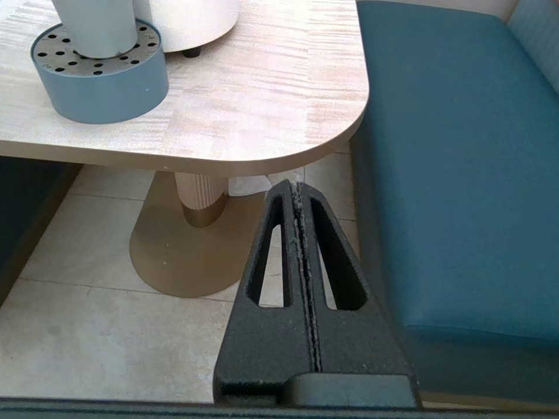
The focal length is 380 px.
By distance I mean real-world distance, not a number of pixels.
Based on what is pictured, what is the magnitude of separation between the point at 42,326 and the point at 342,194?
100.2cm

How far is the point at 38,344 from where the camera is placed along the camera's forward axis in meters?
0.890

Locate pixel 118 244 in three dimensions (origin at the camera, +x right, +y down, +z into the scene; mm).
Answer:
(-486, 104, 1094)

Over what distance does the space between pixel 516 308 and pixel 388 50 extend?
79.5cm

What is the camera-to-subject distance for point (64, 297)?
968 mm

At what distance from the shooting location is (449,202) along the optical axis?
2.366ft

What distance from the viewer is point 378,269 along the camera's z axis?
2.395 ft

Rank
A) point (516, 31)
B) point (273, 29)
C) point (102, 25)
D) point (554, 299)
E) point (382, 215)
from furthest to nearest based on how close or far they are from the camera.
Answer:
point (516, 31), point (382, 215), point (554, 299), point (273, 29), point (102, 25)

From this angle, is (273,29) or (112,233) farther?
(112,233)

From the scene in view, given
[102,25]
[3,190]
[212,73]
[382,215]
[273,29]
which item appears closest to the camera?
[102,25]

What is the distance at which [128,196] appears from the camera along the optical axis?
1.213 m

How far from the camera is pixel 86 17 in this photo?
308mm

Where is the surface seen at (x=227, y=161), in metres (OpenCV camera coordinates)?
(-0.047, -0.043, 0.328)

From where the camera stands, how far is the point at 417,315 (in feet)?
1.931

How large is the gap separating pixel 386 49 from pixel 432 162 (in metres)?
0.473

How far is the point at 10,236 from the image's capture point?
0.920 meters

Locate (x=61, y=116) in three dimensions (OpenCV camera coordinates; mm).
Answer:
(-213, -91, 350)

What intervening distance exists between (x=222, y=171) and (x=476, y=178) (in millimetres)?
622

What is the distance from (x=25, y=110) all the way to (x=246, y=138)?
0.225m

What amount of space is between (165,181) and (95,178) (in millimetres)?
237

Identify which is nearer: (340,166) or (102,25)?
(102,25)

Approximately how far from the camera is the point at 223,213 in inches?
47.77

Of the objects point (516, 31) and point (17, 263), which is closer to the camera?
point (17, 263)
